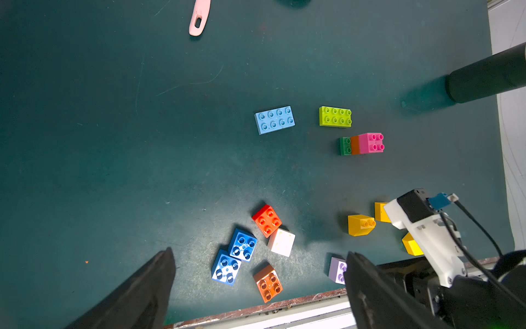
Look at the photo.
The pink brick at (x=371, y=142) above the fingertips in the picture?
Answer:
Yes.
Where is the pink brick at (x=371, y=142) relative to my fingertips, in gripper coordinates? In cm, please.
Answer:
You'd move 18.4 cm to the right, 2.5 cm down and 22.1 cm forward.
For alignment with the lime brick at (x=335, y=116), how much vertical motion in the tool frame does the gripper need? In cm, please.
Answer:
0.5 cm up in the wrist view.
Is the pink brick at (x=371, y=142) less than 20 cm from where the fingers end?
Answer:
No
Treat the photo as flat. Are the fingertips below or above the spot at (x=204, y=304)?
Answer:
In the photo, the fingertips are above the spot at (x=204, y=304).
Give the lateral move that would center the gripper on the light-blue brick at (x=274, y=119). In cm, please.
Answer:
Maybe 2.3 cm to the right.
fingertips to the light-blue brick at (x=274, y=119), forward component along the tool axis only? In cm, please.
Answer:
That'd be 22.9 cm.
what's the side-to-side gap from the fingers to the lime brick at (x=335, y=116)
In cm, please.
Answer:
Maybe 13.4 cm to the right.
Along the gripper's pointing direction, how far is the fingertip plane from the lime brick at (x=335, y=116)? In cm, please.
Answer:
Roughly 26.3 cm.
